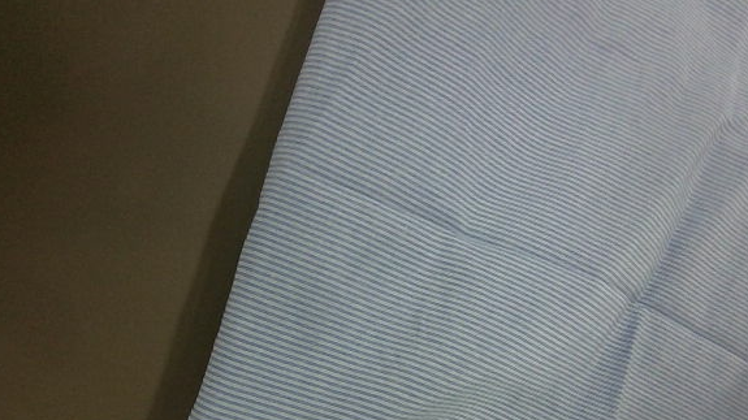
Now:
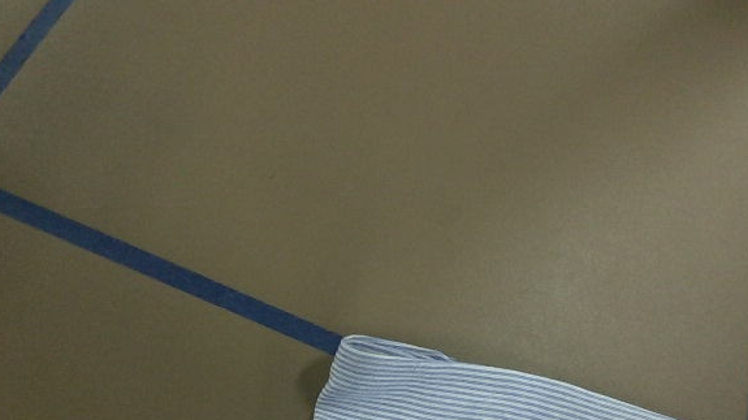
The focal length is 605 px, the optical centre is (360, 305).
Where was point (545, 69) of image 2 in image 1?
out of view
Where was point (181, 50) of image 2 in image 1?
out of view
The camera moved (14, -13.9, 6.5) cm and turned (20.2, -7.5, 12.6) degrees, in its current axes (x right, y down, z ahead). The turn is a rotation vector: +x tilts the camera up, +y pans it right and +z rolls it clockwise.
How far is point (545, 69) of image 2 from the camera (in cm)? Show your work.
In image 1: out of view, so can't triangulate
Depth by eye: about 35.0 cm
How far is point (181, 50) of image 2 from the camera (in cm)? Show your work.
In image 1: out of view, so can't triangulate
Depth by eye: about 30.6 cm
